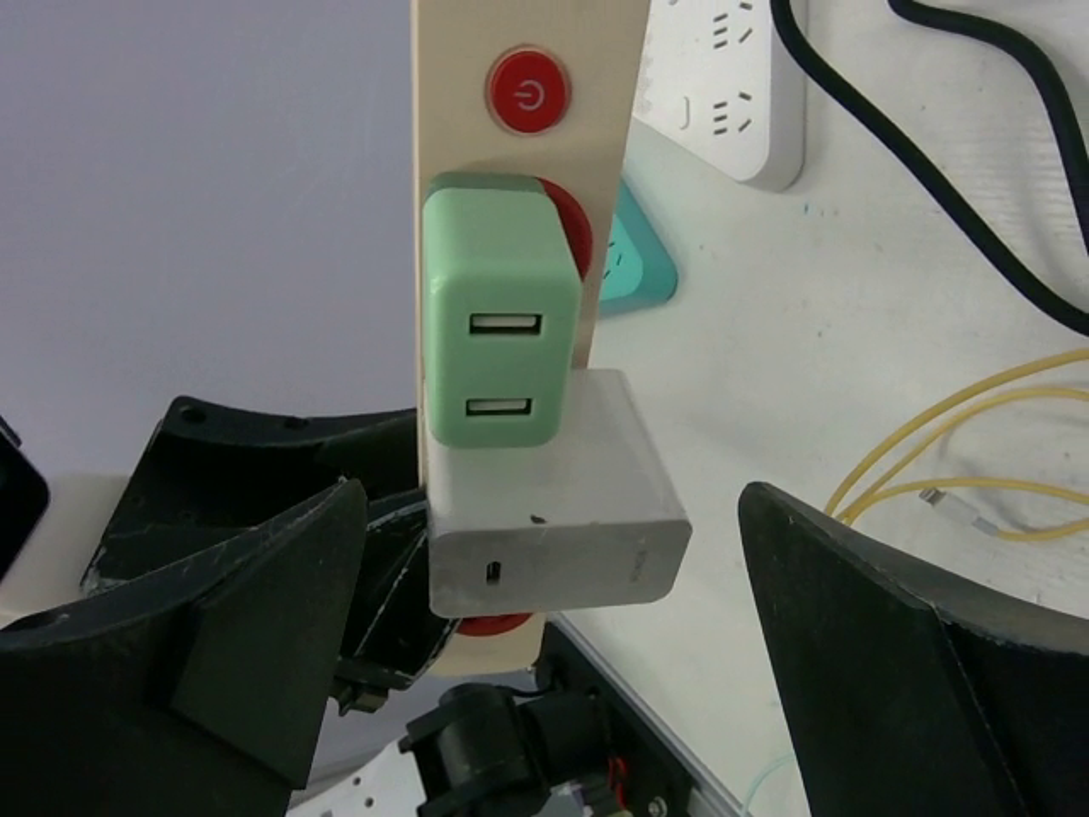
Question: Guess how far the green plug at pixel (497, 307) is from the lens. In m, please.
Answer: The green plug at pixel (497, 307) sits about 0.112 m away.

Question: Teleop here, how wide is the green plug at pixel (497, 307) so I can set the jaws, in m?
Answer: 0.026 m

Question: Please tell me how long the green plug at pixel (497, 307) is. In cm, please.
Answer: Probably 5.5 cm.

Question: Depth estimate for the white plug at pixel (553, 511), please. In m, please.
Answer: The white plug at pixel (553, 511) sits about 0.135 m away.

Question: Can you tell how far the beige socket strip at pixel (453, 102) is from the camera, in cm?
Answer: Approximately 12.9 cm.

